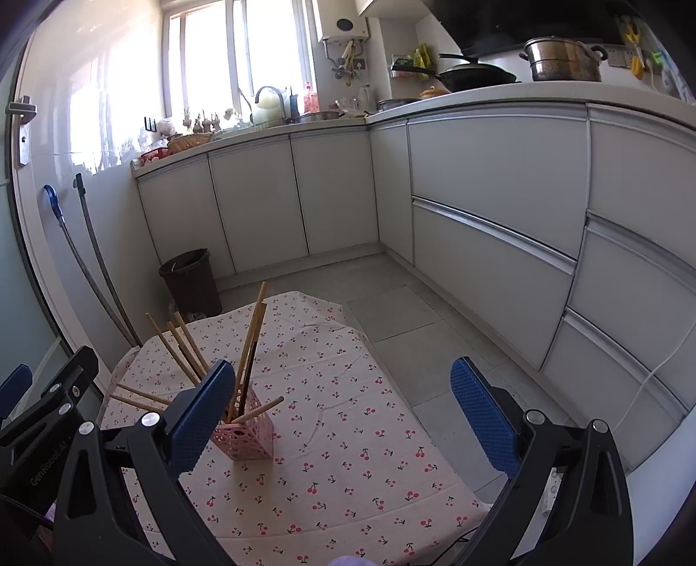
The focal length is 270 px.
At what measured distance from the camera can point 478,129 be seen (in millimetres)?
556

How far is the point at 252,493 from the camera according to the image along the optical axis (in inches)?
10.54

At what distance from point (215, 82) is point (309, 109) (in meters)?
0.737

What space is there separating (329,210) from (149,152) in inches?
40.96

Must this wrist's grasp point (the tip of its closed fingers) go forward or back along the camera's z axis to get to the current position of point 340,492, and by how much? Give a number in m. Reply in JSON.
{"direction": "forward", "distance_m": 0.140}

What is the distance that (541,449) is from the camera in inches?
1.93

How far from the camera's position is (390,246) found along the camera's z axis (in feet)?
4.475

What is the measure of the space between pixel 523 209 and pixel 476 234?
0.210 m

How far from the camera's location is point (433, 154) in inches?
31.19

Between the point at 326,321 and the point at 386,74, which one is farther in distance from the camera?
the point at 386,74

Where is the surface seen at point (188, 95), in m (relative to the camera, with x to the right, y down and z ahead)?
(-1.102, -1.369, 1.292)

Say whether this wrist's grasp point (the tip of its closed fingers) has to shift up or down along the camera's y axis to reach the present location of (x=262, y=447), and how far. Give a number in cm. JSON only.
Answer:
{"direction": "down", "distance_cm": 17.7}

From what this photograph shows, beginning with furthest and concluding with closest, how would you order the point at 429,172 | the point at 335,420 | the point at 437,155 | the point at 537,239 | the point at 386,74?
1. the point at 386,74
2. the point at 429,172
3. the point at 437,155
4. the point at 537,239
5. the point at 335,420

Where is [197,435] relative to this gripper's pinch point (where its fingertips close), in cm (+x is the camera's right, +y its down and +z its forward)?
(-5.1, 1.4, -5.7)

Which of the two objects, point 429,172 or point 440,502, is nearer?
point 440,502

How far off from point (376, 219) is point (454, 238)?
2.178ft

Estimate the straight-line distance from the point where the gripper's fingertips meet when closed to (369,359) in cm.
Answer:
37.0

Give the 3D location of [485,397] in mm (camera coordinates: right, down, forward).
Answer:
(51, 39, 81)

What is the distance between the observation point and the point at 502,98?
417 millimetres

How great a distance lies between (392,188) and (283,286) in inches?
28.26

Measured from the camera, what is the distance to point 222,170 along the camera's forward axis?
3.541 ft

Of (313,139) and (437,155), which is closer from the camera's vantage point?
(437,155)

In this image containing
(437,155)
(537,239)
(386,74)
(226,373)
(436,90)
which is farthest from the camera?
(386,74)

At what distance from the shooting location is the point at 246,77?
4.448 ft

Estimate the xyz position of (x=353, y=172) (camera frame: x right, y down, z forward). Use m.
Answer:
(0.047, -0.586, 1.271)

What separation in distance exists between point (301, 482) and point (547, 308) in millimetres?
626

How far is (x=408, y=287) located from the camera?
1.192 meters
